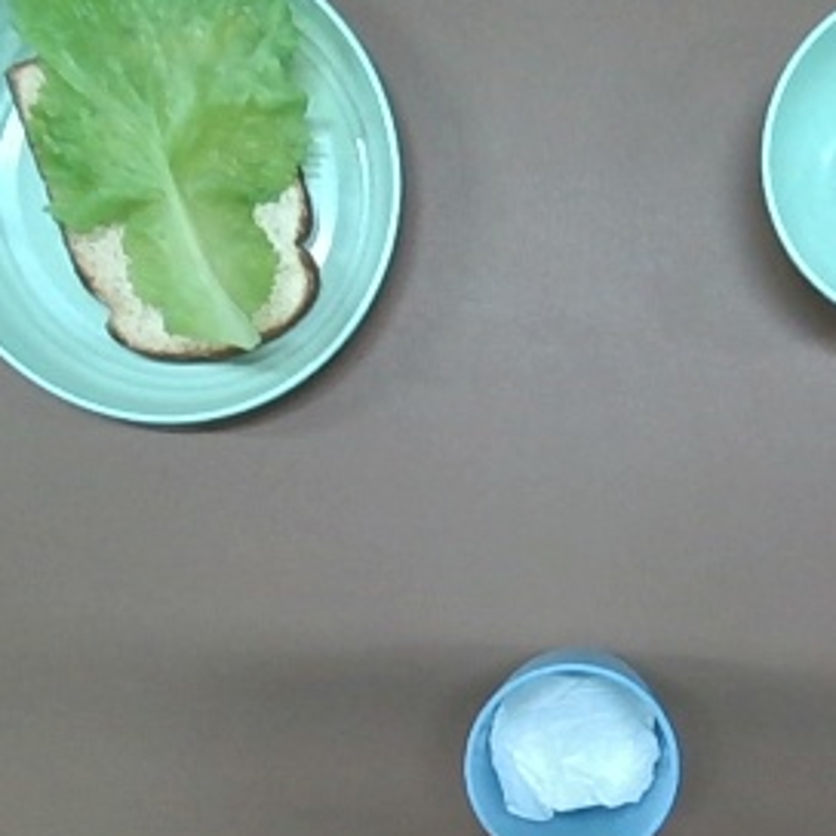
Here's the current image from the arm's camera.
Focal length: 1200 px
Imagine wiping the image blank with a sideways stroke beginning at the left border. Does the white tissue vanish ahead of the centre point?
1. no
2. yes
1.
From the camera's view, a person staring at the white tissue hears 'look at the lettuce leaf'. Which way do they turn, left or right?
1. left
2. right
1.
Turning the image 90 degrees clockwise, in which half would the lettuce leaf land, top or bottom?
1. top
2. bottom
1.
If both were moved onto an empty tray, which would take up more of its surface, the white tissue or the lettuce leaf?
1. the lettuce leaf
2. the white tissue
1.
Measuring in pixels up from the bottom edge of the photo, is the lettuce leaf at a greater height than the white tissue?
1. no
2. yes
2.
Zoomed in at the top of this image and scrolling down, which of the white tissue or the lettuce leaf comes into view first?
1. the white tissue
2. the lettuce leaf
2.
